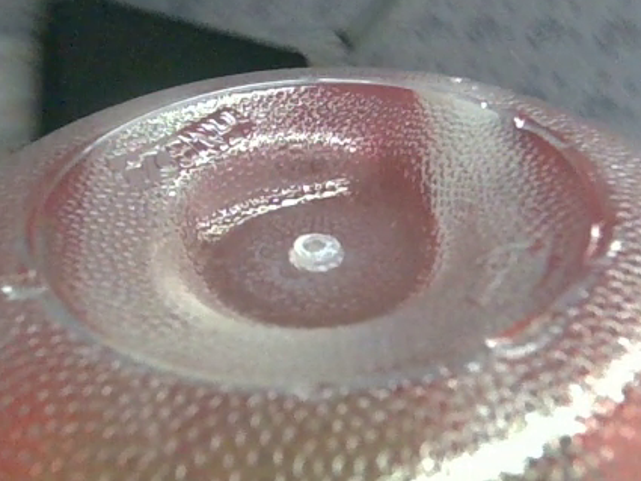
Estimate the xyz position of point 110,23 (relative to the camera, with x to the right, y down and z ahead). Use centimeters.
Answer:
(-20.4, -21.1, 55.7)

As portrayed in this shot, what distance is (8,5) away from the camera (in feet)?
1.801

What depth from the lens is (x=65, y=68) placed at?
0.509 metres

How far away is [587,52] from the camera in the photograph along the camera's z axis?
2.240 feet

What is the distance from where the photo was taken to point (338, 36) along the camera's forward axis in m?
0.898

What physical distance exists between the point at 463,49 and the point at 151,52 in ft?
1.428

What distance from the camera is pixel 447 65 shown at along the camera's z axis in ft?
2.698

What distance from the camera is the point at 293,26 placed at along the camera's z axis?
32.55 inches

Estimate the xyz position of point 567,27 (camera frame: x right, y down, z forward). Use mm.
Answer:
(297, -255, 691)

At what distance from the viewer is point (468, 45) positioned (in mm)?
791

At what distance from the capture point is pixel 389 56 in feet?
2.915

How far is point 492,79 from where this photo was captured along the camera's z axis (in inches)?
30.62

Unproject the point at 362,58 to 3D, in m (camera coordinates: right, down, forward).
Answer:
(0.067, -0.289, 0.919)

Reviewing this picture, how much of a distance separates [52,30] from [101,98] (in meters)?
0.081
